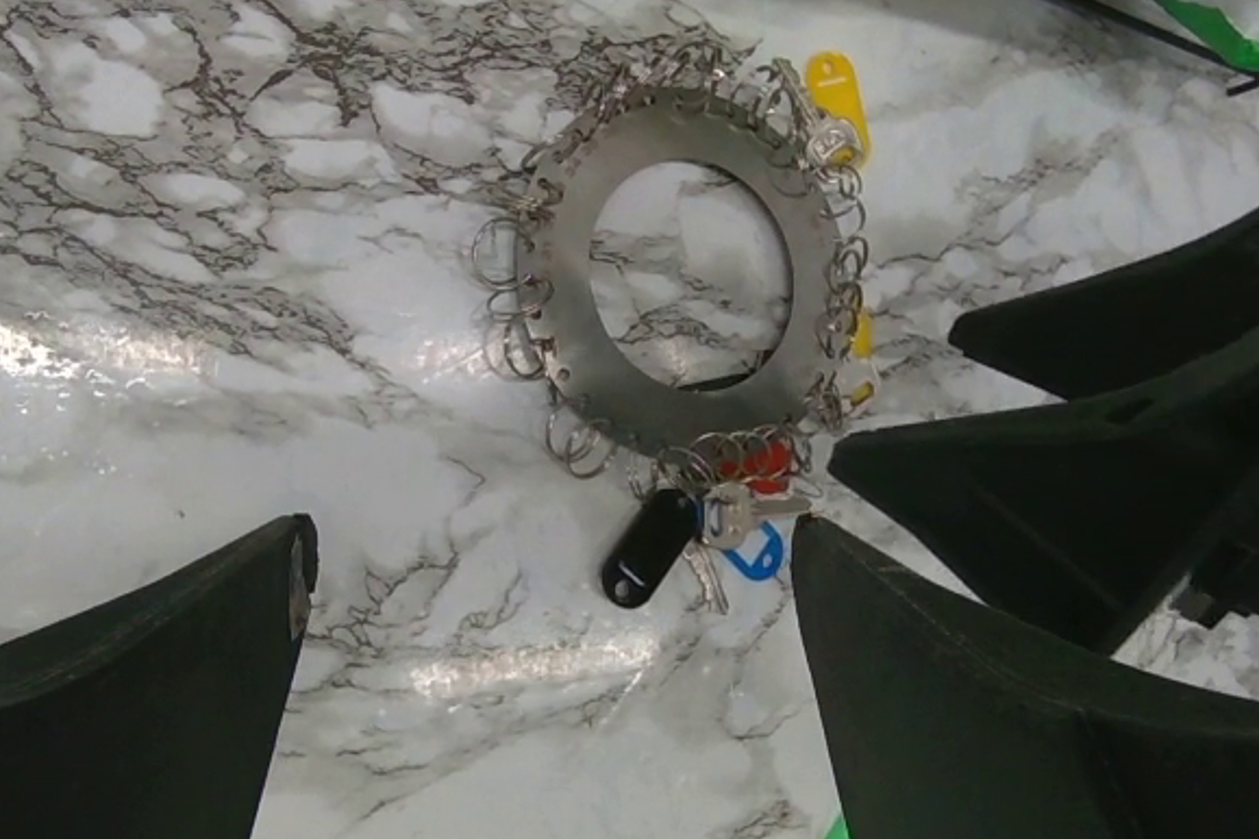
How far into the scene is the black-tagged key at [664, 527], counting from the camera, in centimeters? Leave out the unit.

31.0

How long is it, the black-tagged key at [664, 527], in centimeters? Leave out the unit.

4.6

